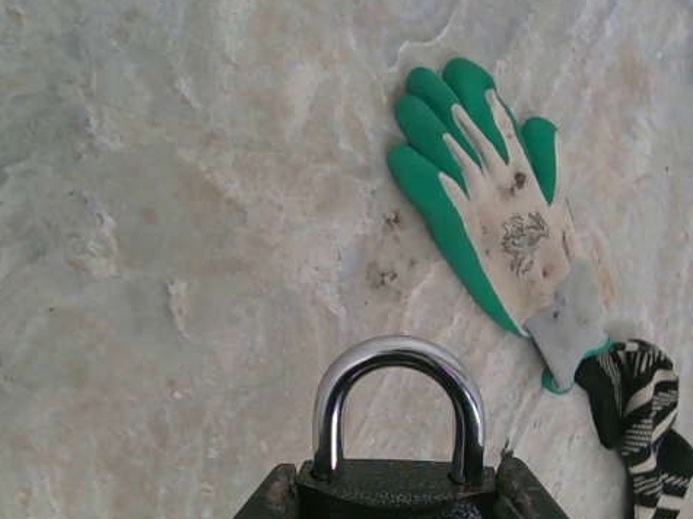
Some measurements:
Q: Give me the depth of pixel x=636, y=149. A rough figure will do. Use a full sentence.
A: From the lens, pixel x=636, y=149 is about 47 cm away.
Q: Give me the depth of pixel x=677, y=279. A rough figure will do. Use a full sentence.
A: From the lens, pixel x=677, y=279 is about 49 cm away.
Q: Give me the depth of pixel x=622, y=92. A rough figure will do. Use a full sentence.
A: From the lens, pixel x=622, y=92 is about 47 cm away.
